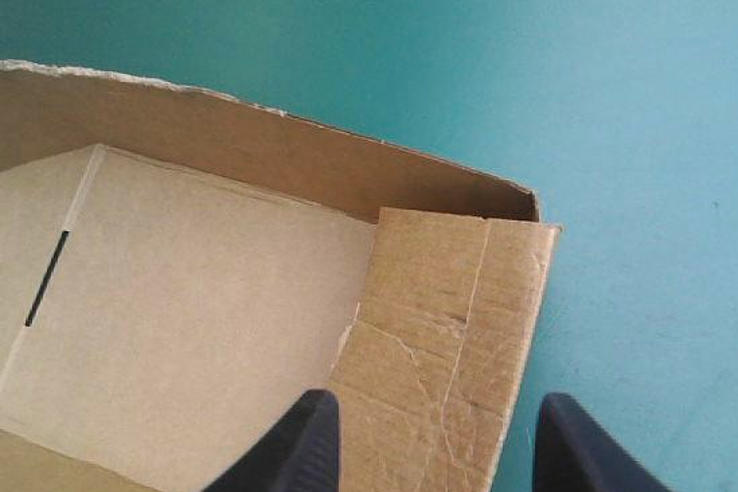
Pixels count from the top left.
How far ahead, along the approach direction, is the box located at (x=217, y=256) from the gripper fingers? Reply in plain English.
To be level with the box located at (x=217, y=256), the gripper must still advance 24.9 cm.
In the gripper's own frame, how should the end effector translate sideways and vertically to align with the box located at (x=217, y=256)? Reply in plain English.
To center the box located at (x=217, y=256) on the tool axis, the gripper moves 12.1 cm left and 5.5 cm down.
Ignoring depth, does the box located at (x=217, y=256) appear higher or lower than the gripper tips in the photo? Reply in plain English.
The box located at (x=217, y=256) is higher in the photo.
